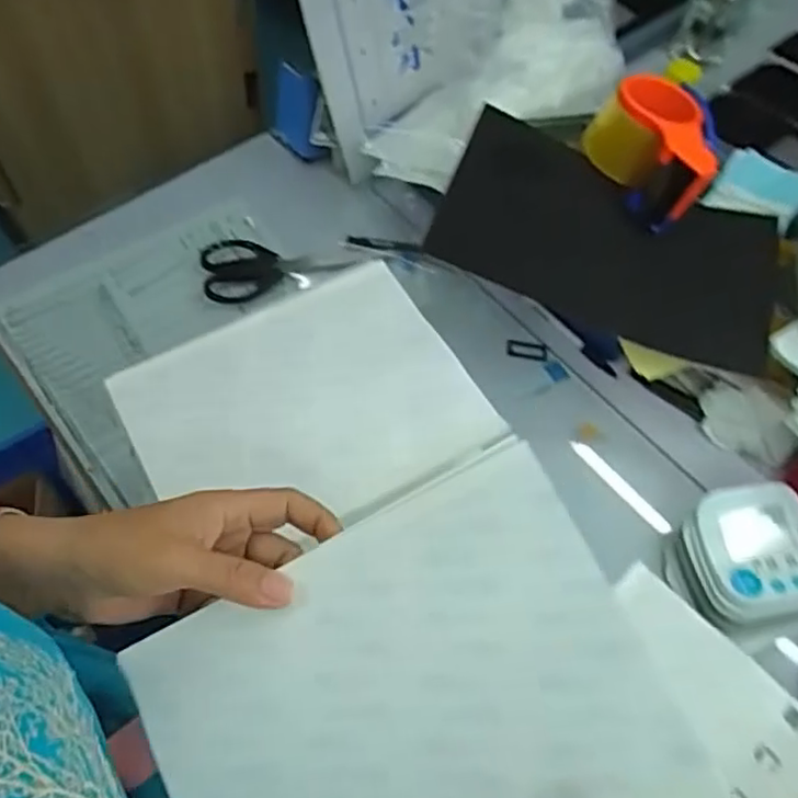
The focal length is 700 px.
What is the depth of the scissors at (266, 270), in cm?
71.7
